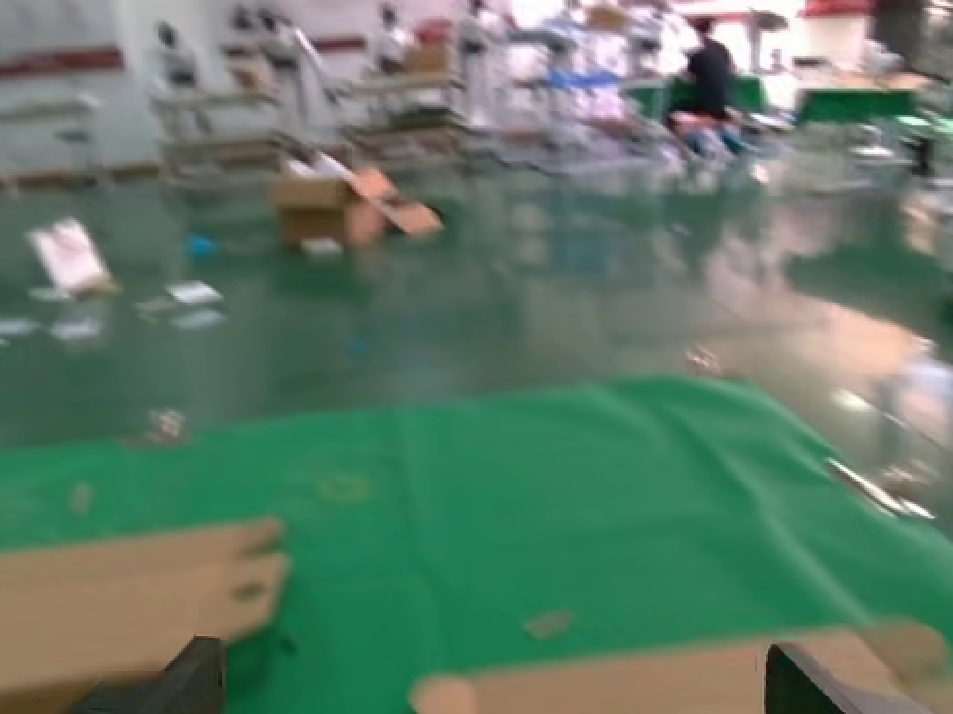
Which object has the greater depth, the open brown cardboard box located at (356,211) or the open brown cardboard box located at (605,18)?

the open brown cardboard box located at (605,18)

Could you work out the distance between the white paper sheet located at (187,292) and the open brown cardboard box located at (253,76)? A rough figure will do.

3031 mm

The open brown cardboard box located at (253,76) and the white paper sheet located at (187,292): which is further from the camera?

the open brown cardboard box

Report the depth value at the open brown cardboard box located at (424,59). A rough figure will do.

6389 mm

